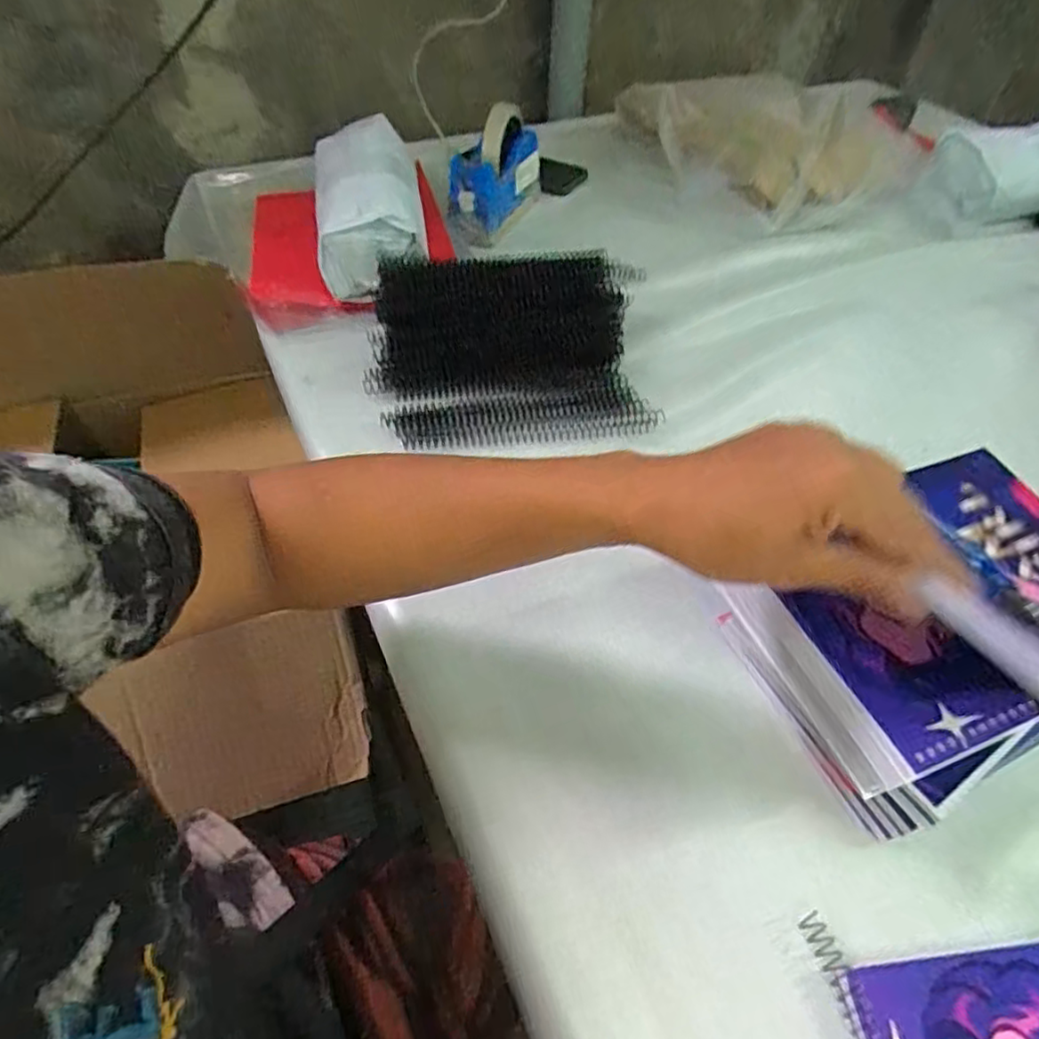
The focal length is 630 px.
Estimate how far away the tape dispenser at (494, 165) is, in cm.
73.5
